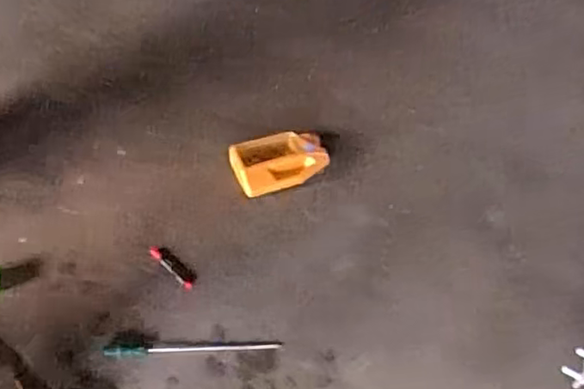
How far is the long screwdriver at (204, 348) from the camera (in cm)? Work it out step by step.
Edge pixels: (103, 351), (283, 346)
Actual size across the view ≈ 39.8 cm
Apparent size = √((283 - 103)² + (351 - 346)²) = 180 px
Focal length ≈ 640 px
Depth = focal length × actual size / apparent size = 640 × 39.8 / 180 = 141.5 cm
